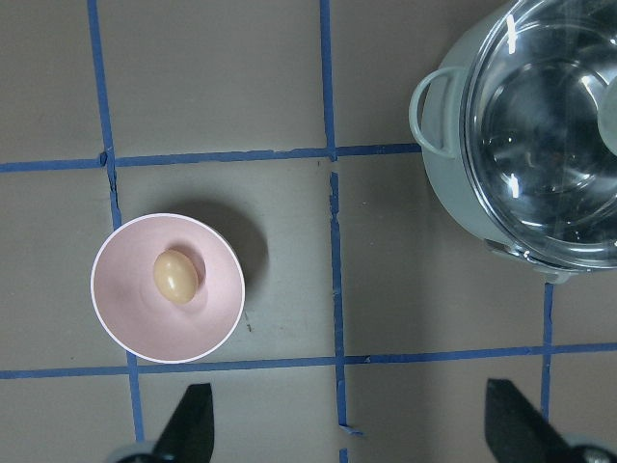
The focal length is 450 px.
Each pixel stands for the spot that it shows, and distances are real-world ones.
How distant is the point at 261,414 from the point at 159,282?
20.1cm

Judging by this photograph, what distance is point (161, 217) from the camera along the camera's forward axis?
0.422 m

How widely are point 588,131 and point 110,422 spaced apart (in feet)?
2.013

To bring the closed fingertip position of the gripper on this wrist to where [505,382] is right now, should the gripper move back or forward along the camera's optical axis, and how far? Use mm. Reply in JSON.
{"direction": "back", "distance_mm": 18}

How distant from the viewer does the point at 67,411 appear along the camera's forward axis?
20.68 inches

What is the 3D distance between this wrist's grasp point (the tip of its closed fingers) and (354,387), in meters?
0.385

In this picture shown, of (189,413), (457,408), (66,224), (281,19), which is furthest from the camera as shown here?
(457,408)

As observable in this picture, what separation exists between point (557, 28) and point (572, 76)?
0.052m

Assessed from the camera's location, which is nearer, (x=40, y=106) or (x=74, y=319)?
(x=40, y=106)

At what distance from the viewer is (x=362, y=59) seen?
466 millimetres

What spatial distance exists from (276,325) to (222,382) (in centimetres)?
9.4

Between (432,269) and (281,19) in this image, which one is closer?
(281,19)

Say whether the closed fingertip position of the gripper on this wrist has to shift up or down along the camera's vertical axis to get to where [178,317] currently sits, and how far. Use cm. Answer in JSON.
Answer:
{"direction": "down", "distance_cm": 3.5}

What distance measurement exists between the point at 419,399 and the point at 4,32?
605 millimetres

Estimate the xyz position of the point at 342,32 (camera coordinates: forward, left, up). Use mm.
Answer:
(462, -33, 208)

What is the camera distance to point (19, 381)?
0.519m

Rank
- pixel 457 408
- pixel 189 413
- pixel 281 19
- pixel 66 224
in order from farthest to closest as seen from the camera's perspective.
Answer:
pixel 457 408
pixel 66 224
pixel 281 19
pixel 189 413

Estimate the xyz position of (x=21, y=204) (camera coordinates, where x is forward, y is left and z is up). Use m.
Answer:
(0.487, 0.316, 0.032)

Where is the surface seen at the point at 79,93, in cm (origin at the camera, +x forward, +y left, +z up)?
(46.9, 24.3, 14.7)

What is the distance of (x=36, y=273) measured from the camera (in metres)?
0.499

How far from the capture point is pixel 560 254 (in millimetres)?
368

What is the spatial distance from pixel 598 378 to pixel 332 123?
42.9cm

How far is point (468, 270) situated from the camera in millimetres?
501

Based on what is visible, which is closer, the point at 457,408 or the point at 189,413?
the point at 189,413

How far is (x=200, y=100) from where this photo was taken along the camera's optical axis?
0.472 meters

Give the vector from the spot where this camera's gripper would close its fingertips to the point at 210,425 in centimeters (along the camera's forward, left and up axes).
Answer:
(-1.6, 4.5, -0.5)

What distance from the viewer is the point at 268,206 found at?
1.607 ft
